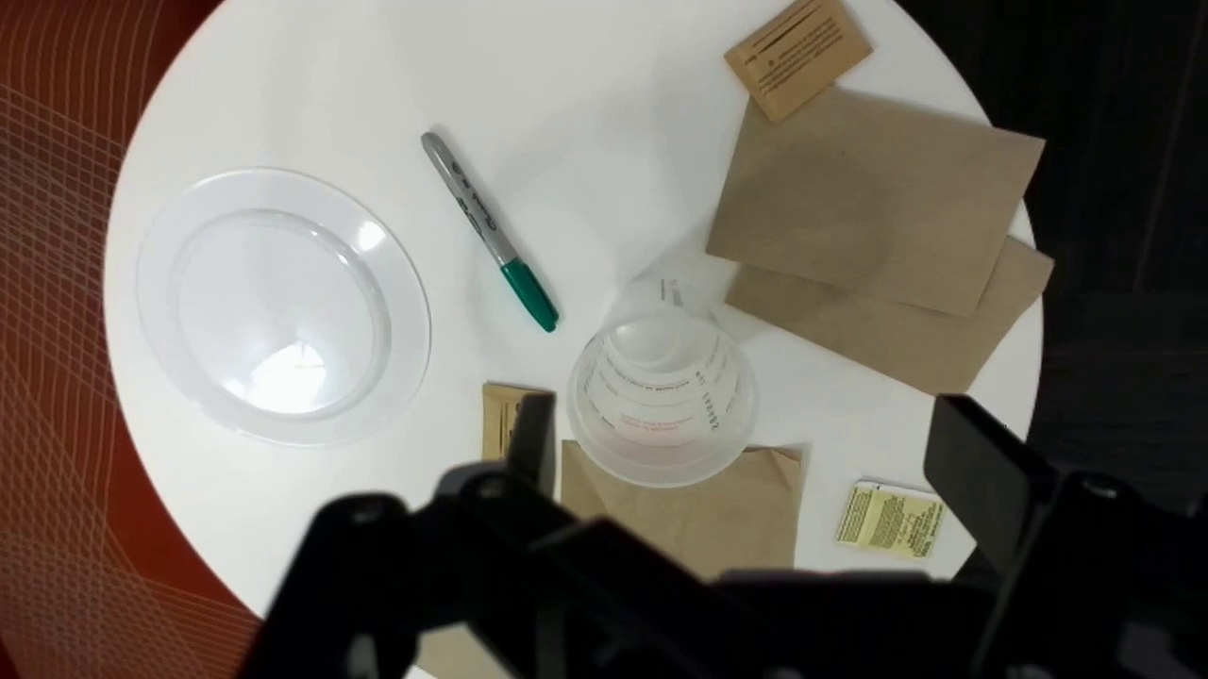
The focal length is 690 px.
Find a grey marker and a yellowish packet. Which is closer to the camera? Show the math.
Grey marker: at (472, 207), depth: about 40.2 cm
Yellowish packet: at (891, 518), depth: about 47.1 cm
Comparison: 40.2 < 47.1
Closer to the camera: grey marker
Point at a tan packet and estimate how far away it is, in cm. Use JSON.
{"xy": [800, 57], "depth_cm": 36.8}
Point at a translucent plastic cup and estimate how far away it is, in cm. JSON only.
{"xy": [662, 406], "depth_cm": 40.4}
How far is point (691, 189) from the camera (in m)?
0.400
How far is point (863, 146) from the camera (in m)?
0.386
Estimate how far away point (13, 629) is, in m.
0.905
